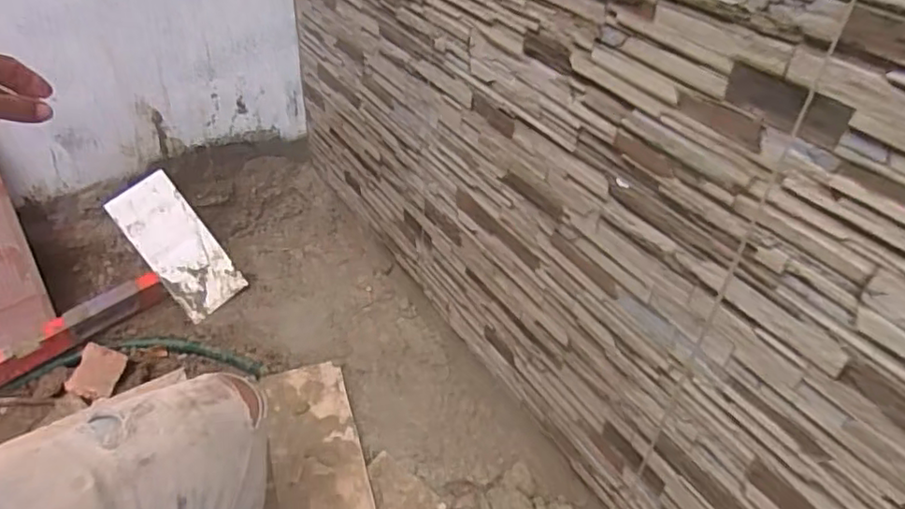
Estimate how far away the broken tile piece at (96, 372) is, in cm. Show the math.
Edge pixels: (114, 349), (86, 402)
Actual size ≈ 9.4 cm
Size in the image = sqrt((114 - 86)^2 + (402 - 349)^2) = 60 px
Focal length ≈ 620 px
Depth = focal length * actual size / size in the image = 620 * 9.4 / 60 = 97.1 cm
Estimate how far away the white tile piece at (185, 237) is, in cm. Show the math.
Edge pixels: (131, 186), (222, 306)
Actual size ≈ 25.7 cm
Size in the image = sqrt((222 - 131)^2 + (306 - 186)^2) = 151 px
Depth = focal length * actual size / size in the image = 620 * 25.7 / 151 = 105.5 cm
